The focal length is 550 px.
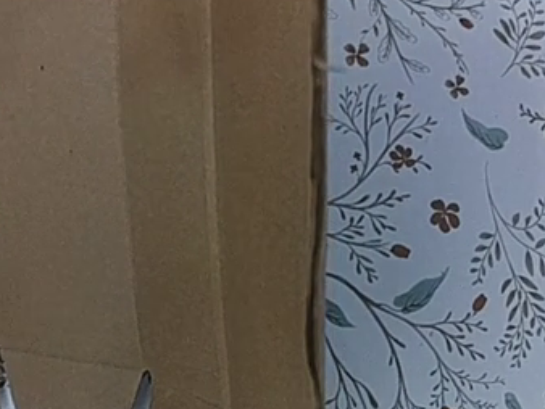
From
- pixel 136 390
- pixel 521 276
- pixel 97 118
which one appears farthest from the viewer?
pixel 521 276

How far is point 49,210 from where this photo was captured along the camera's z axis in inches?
8.91

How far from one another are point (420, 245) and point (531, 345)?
0.082 m

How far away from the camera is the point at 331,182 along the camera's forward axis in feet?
0.881

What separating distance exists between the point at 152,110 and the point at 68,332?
11.1cm

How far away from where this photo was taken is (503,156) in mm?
269

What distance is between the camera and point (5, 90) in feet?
0.720

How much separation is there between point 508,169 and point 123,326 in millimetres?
205

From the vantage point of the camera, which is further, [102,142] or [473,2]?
[473,2]

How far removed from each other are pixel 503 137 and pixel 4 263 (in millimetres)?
256

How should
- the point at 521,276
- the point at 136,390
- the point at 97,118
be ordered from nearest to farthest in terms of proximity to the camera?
the point at 97,118 < the point at 136,390 < the point at 521,276

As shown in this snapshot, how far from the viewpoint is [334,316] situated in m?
0.262

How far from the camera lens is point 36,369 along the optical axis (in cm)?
24.6

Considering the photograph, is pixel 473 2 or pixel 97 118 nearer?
pixel 97 118

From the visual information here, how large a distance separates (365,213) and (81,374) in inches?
6.23

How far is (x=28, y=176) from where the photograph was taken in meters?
0.225

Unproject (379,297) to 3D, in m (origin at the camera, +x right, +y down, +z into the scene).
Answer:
(0.052, 0.045, 0.262)

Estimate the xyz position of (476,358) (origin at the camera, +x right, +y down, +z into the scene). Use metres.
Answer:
(0.104, 0.077, 0.258)

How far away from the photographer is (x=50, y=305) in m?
0.237

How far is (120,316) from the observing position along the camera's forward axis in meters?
0.231

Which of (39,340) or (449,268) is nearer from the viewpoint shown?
(39,340)

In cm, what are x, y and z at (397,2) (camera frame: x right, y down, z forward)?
(6.5, -11.0, 27.8)

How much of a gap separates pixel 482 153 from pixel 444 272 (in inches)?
2.57
